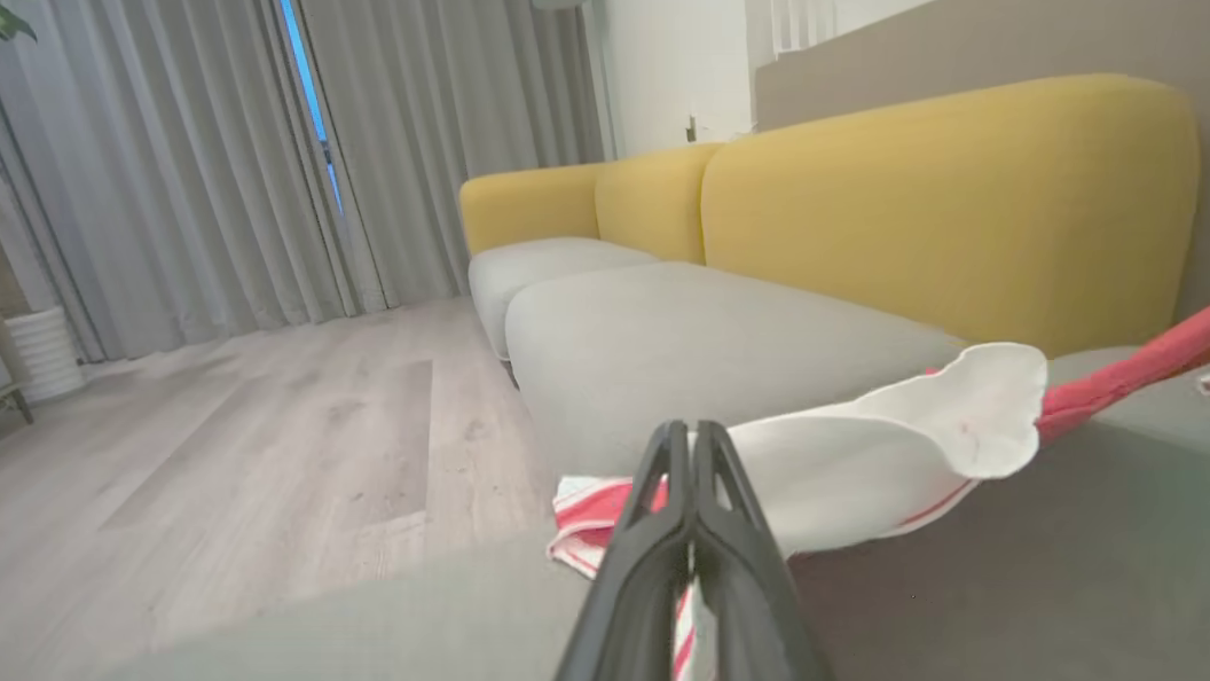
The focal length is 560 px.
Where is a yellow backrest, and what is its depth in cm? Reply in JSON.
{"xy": [980, 210], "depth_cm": 78.2}
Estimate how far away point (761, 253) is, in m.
1.362
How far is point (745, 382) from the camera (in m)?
0.675
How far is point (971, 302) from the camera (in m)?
0.822
